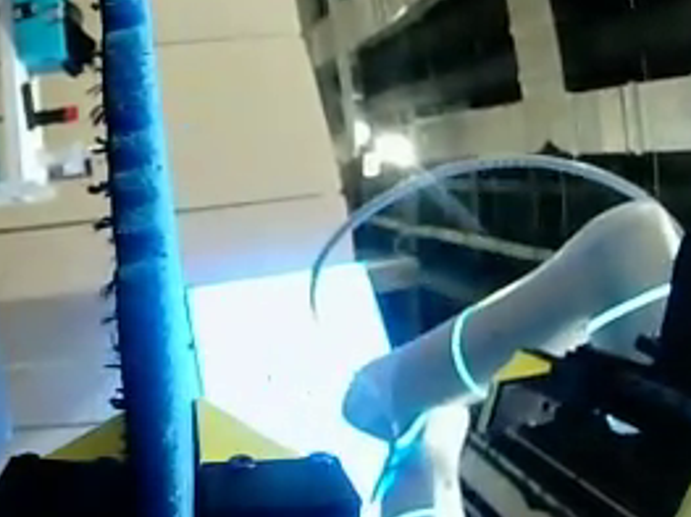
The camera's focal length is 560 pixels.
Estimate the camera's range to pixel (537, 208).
Looks like 4783 millimeters.
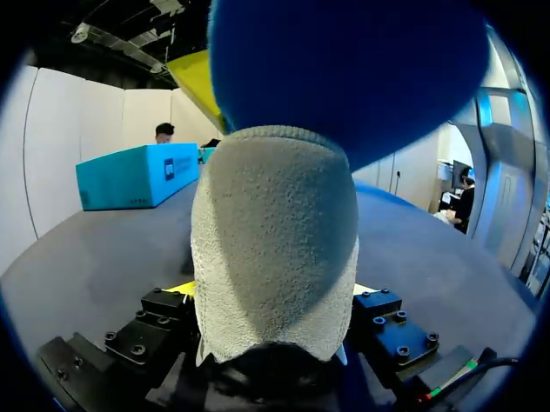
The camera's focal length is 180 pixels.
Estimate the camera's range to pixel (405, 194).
Looks like 2104 millimeters.
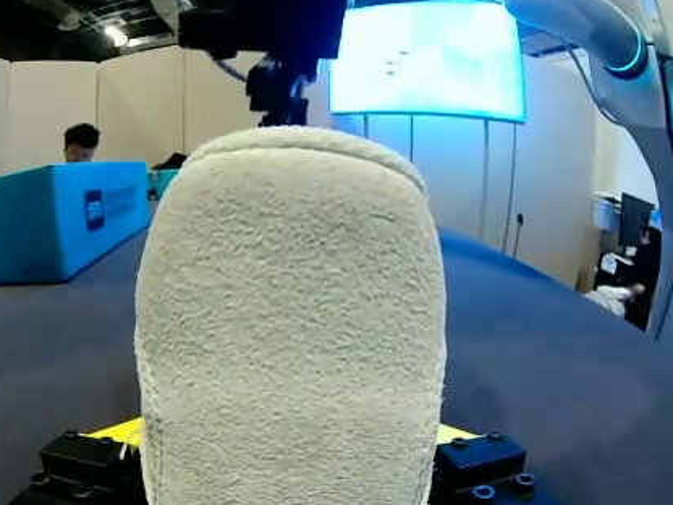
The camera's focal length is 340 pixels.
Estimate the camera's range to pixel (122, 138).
Looks like 2148 millimeters.
